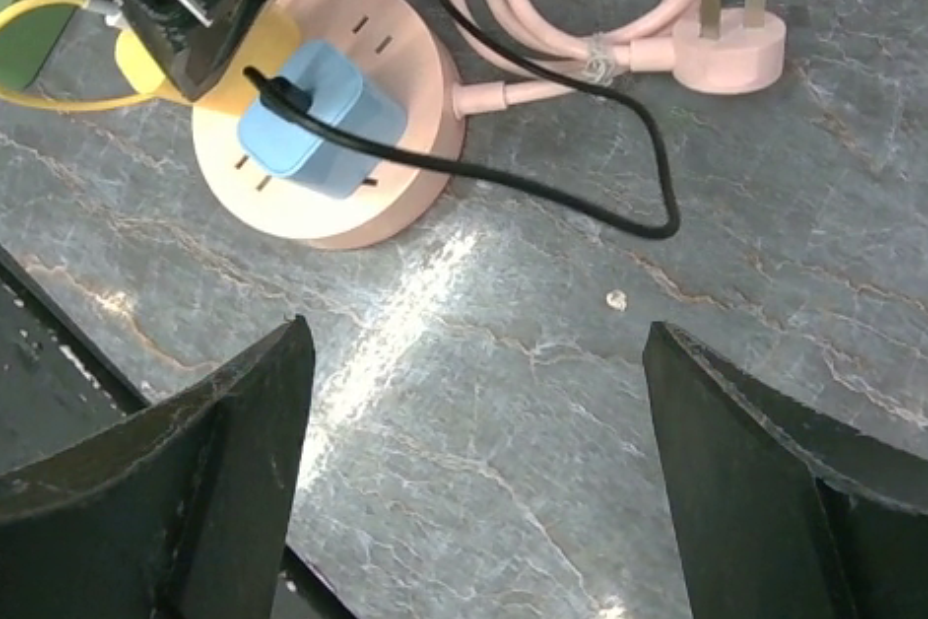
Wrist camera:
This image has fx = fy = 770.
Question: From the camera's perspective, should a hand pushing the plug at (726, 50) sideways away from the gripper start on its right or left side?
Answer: Left

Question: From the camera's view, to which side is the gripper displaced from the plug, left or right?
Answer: Left

